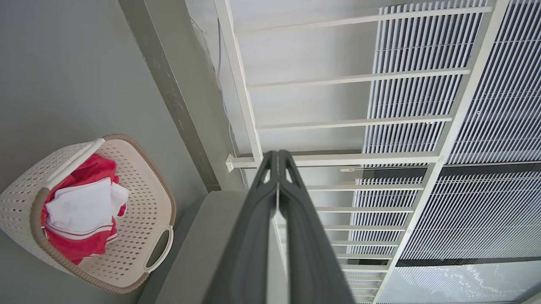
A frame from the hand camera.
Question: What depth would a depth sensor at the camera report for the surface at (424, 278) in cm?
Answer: The camera is 162.8cm from the surface at (424, 278).

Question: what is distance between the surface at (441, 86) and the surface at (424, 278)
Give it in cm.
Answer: 172.2cm or so.

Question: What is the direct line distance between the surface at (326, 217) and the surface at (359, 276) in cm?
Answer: Somewhere around 69.9cm.

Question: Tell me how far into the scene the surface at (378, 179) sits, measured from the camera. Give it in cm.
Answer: I'd say 107.4cm.

